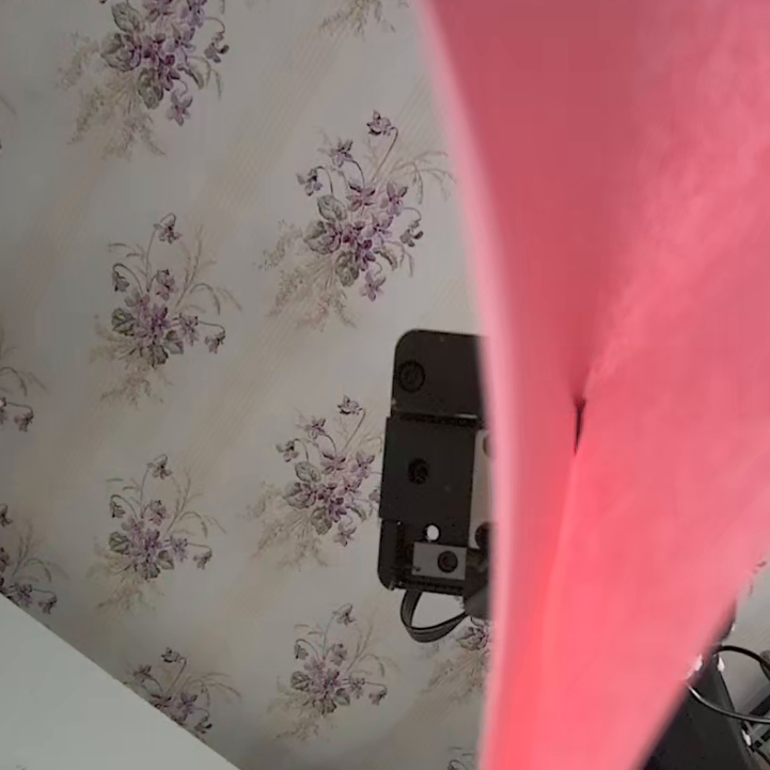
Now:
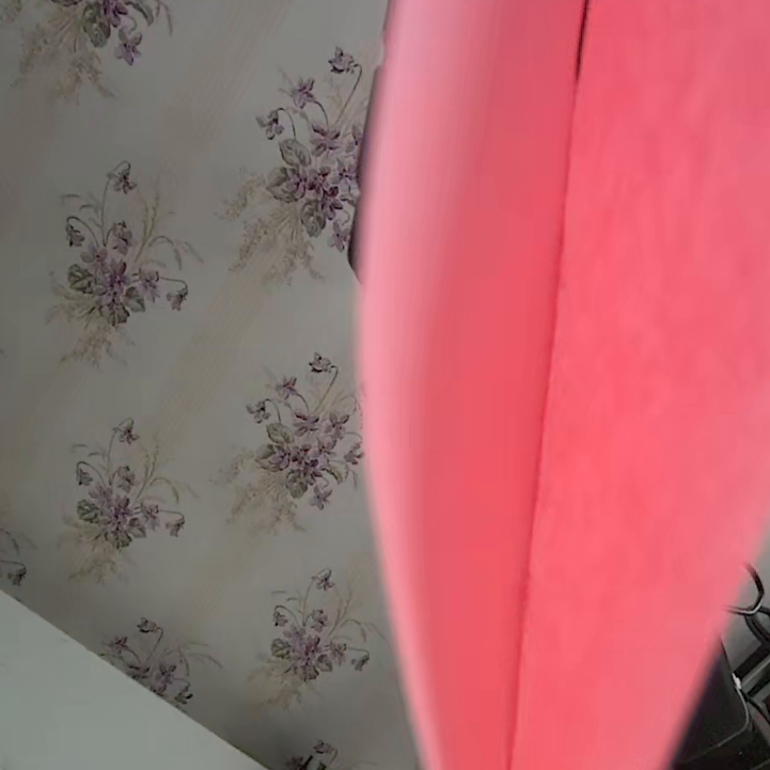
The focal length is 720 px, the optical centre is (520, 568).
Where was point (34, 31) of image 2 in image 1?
[92, 93]
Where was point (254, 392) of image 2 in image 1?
[284, 432]
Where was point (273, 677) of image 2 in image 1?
[292, 709]
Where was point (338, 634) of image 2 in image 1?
[356, 669]
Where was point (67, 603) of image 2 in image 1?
[95, 632]
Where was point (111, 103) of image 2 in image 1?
[161, 159]
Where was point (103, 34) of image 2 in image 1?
[156, 97]
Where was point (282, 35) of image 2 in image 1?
[324, 100]
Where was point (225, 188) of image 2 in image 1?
[265, 239]
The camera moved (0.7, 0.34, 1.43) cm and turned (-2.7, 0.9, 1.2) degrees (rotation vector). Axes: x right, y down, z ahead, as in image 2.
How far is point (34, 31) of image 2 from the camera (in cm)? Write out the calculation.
Match in image 1: (92, 93)
Lens distortion: small, but non-square pixels can throw off triangulation
Depth by eye ~ 59.2 cm
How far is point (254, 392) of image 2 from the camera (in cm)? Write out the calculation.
Match in image 1: (284, 432)
Lens distortion: small, but non-square pixels can throw off triangulation
Depth by eye ~ 70.0 cm
